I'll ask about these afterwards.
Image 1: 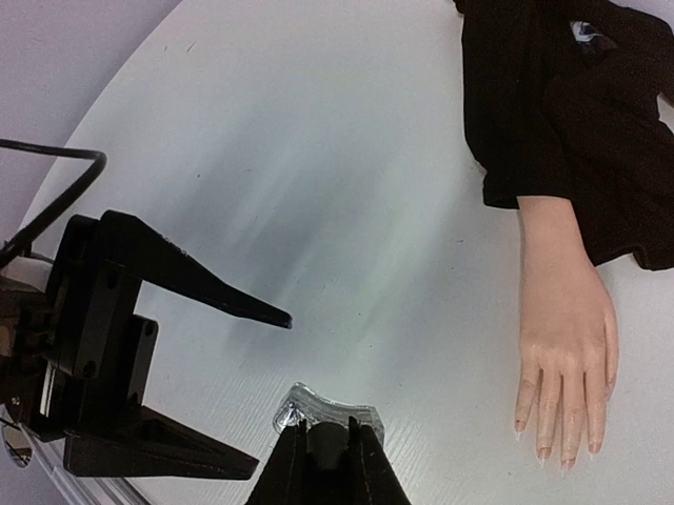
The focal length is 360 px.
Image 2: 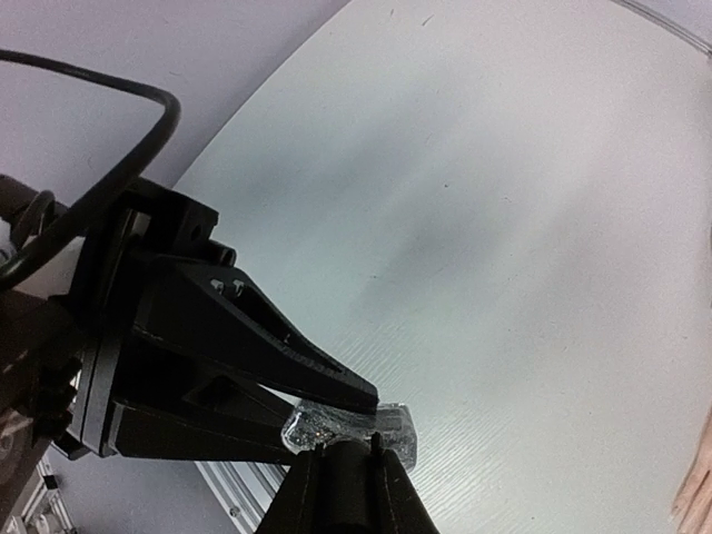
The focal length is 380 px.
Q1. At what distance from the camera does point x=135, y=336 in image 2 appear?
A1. About 9.8 centimetres

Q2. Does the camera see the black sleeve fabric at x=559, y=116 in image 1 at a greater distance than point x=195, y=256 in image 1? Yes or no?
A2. No

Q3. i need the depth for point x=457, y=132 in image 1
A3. About 32.1 centimetres

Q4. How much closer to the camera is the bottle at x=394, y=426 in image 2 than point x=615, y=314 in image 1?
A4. 11.1 centimetres

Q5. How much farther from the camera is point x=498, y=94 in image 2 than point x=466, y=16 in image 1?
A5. 5.8 centimetres

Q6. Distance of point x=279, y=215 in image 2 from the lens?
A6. About 44.5 centimetres

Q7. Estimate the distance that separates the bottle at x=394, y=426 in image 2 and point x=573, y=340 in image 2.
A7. About 25.6 centimetres

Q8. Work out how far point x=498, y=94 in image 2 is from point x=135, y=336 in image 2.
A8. About 41.7 centimetres

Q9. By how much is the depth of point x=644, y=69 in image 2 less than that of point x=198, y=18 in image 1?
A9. 19.3 centimetres

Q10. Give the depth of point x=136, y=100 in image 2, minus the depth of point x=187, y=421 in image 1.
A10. 13.8 centimetres

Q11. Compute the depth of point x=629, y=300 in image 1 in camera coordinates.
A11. About 23.6 centimetres

